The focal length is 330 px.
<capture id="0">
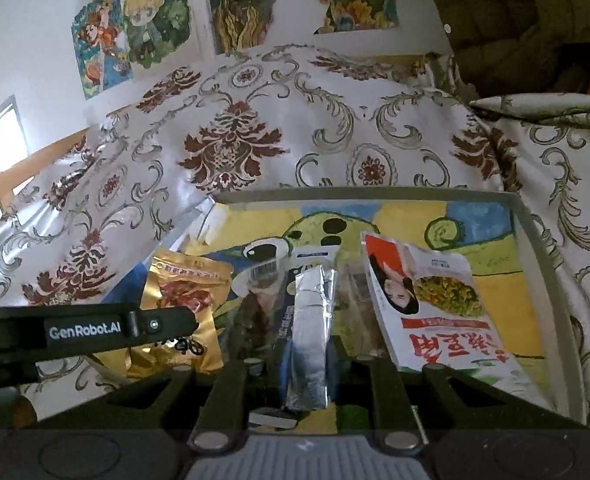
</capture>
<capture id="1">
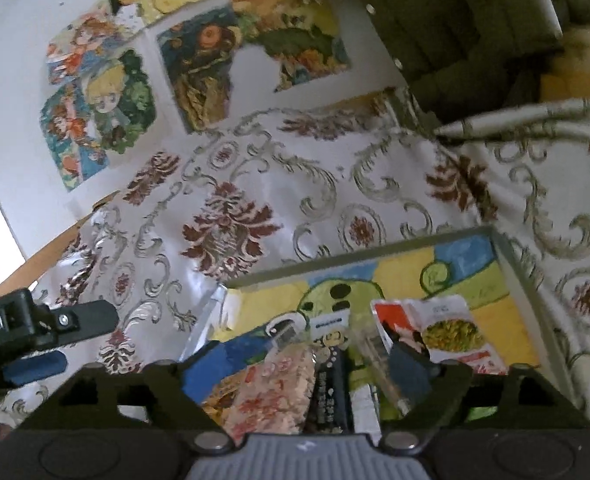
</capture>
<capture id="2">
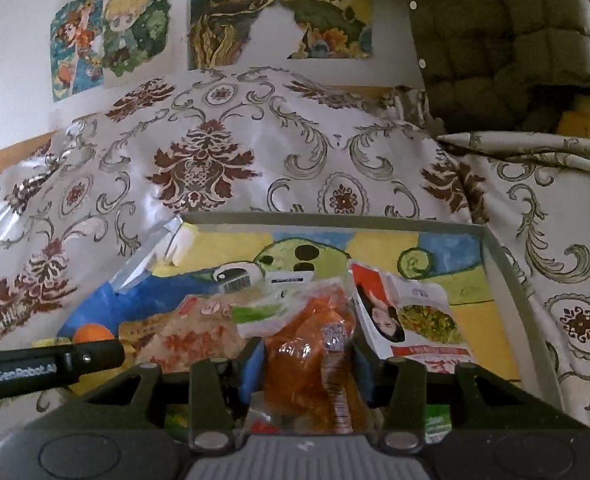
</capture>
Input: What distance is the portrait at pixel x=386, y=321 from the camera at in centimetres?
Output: About 19.3 centimetres
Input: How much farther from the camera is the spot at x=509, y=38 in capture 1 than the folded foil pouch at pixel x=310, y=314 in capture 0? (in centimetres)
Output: 16.9 centimetres
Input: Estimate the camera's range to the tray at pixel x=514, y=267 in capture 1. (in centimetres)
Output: About 25.5 centimetres
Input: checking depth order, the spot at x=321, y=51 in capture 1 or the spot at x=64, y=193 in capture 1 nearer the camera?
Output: The spot at x=321, y=51 in capture 1
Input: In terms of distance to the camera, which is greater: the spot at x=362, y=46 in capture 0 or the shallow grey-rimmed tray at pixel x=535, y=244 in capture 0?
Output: The spot at x=362, y=46 in capture 0
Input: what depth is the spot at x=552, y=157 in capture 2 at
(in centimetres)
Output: About 31.2 centimetres
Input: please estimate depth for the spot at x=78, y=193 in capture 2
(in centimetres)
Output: About 40.2 centimetres
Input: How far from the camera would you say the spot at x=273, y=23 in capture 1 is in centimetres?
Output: About 79.4 centimetres
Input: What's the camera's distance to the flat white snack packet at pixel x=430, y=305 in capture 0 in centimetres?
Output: About 18.6 centimetres
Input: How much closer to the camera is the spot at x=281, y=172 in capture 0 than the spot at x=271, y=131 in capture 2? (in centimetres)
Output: 6.1 centimetres
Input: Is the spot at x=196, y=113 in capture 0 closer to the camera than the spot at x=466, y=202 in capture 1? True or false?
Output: False
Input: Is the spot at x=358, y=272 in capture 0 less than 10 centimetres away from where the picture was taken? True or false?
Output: False
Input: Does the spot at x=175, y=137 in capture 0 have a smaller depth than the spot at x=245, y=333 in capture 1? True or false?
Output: False
